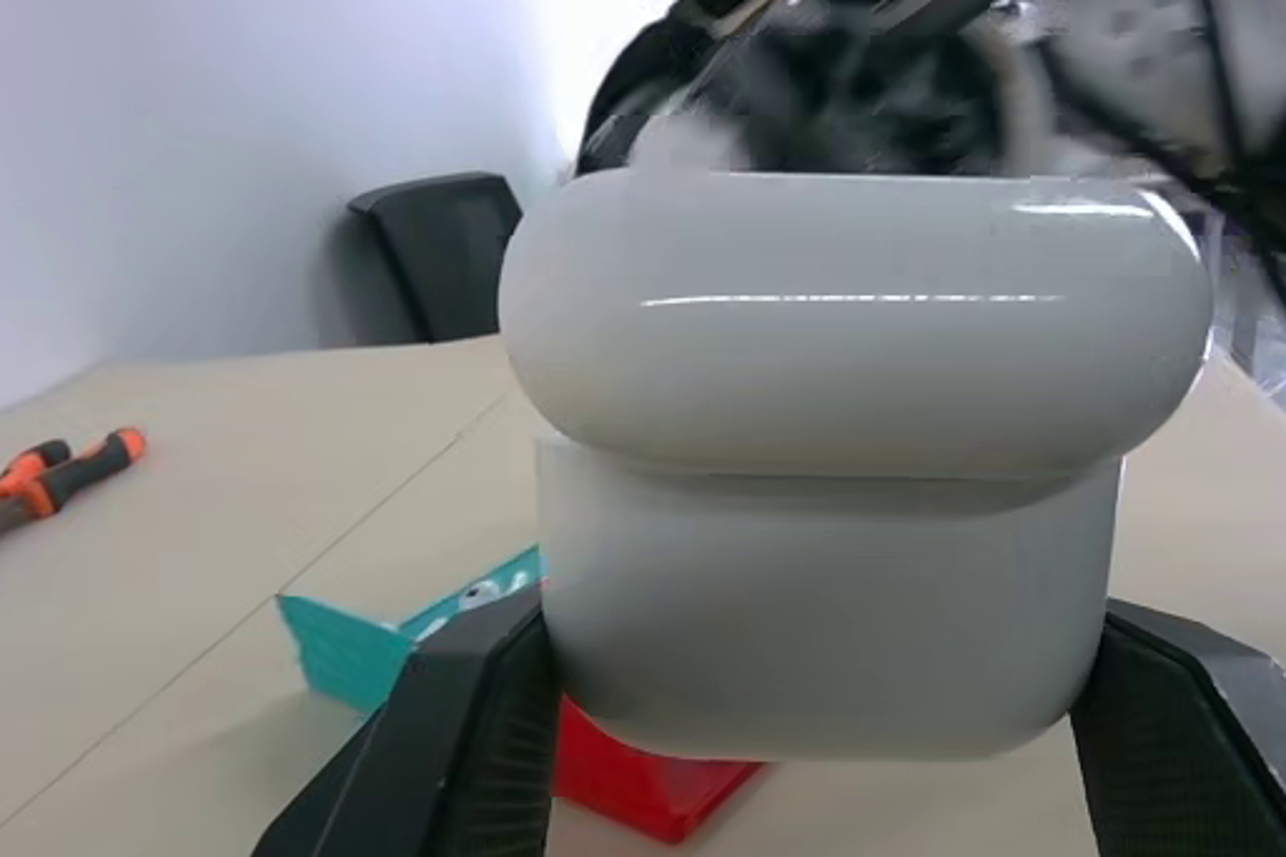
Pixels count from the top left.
[INFO] camera-to-case distance: 7 cm.
[INFO] the case width across: 5 cm.
